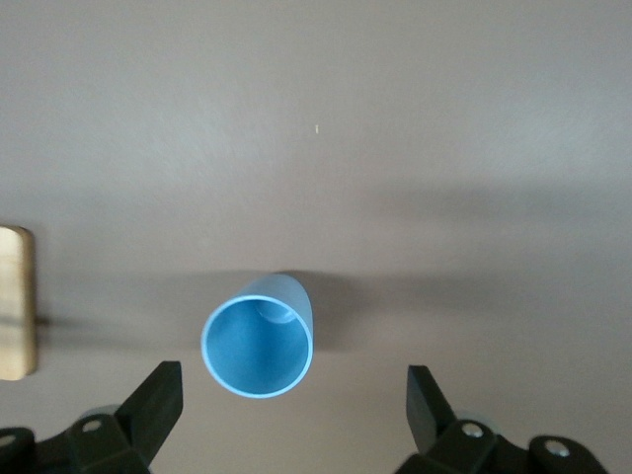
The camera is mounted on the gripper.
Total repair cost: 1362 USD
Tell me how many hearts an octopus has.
Three hearts
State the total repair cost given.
1362 USD
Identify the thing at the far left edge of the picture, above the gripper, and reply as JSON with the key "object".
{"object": "pale tan piece with rounded corners, possibly wooden"}
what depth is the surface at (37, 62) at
344 millimeters
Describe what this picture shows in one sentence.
A camera looks down at a plain grey surface with a light blue cup near the middle, part of a pale tan object at the left edge, and two black gripper fingers at the bottom.
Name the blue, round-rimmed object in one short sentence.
It is a cup.
